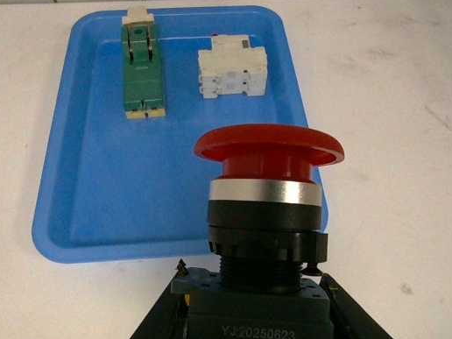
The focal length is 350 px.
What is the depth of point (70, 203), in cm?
33.8
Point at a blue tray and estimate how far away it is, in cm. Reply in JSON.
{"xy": [96, 202], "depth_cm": 34.5}
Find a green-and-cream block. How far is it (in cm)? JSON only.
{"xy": [141, 66], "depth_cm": 38.9}
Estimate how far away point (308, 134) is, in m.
0.077
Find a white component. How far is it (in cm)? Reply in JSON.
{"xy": [233, 66], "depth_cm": 38.2}
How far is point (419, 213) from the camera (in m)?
0.346
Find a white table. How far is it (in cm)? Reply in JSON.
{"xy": [411, 97], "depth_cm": 41.8}
